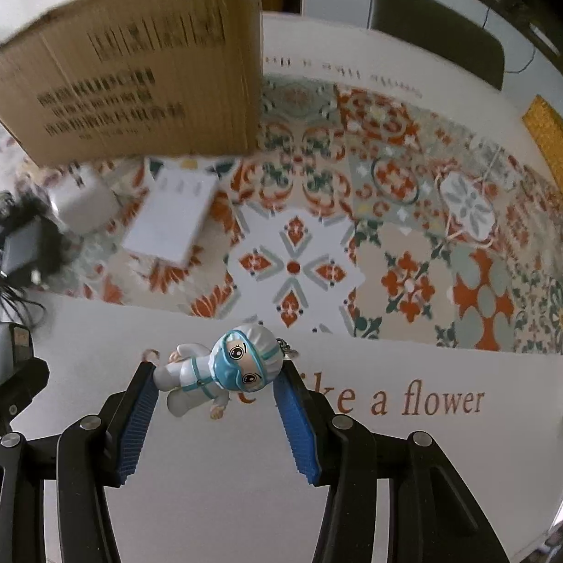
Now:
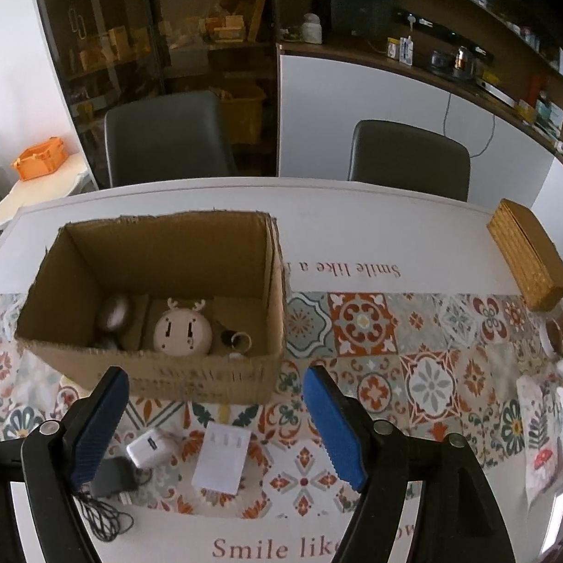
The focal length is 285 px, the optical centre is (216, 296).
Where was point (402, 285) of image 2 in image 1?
[424, 104]
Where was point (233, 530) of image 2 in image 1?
[173, 333]
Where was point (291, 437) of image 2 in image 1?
[277, 200]
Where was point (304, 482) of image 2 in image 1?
[294, 268]
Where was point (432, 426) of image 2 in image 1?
[475, 252]
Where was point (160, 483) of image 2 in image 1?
[89, 258]
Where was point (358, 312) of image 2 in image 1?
[371, 105]
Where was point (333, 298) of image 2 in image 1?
[339, 88]
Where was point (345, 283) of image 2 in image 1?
[354, 82]
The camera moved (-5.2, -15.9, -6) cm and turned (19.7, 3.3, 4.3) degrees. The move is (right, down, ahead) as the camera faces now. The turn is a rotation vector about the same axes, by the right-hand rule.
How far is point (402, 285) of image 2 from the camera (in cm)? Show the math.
Same point in image 1: (424, 104)
Lens distortion: too large to triangulate
Depth ≈ 37.9 cm
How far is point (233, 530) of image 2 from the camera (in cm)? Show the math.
Same point in image 1: (173, 333)
Lens distortion: too large to triangulate
Depth ≈ 22.6 cm
